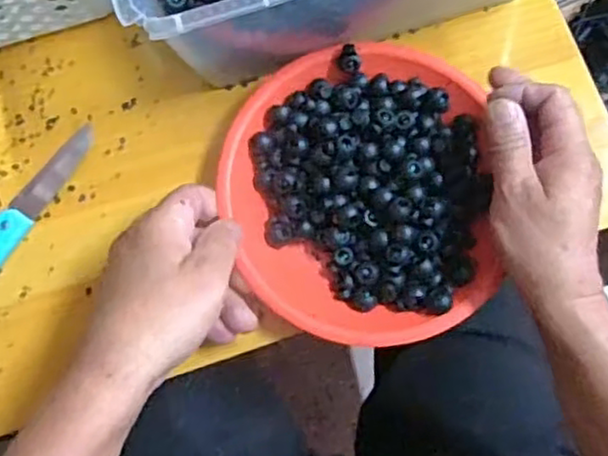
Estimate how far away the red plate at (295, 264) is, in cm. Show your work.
Endpoints: (360, 44), (360, 348)
Actual size ≈ 19.7 cm
Size in pixels = 348 - 44 = 304 px
Focal length ≈ 680 px
Depth = focal length × actual size / size in pixels = 680 × 19.7 / 304 = 44.1 cm
